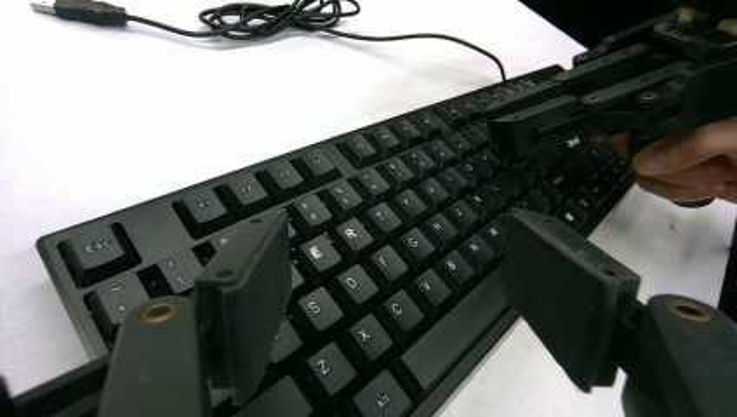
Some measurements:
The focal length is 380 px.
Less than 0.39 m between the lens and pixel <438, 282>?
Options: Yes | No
Yes
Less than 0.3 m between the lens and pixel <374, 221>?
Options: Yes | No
Yes
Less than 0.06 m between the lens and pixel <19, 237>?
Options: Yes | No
No
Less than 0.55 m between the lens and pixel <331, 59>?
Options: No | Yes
Yes
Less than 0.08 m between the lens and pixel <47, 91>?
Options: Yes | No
No
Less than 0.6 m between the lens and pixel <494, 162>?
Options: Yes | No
Yes
